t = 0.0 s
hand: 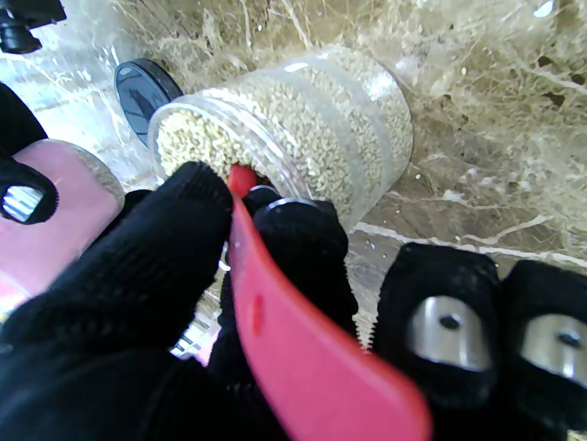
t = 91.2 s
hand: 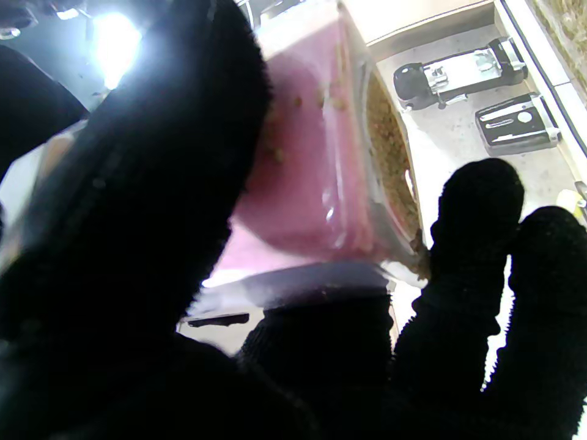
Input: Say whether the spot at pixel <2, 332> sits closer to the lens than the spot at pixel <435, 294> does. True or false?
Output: true
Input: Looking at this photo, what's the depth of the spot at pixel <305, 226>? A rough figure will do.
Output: approx. 75 mm
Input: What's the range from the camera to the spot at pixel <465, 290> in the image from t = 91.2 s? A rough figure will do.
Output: approx. 92 mm
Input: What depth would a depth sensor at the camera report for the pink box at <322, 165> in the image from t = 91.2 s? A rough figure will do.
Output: approx. 73 mm
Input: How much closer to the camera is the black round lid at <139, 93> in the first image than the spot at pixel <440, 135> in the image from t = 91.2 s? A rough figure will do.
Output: 312 mm
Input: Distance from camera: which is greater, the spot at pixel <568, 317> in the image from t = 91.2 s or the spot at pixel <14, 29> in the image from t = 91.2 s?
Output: the spot at pixel <14, 29> in the image from t = 91.2 s
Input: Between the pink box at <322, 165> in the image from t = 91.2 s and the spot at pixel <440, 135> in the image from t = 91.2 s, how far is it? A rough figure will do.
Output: approx. 599 mm
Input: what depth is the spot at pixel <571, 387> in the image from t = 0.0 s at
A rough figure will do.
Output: approx. 52 mm
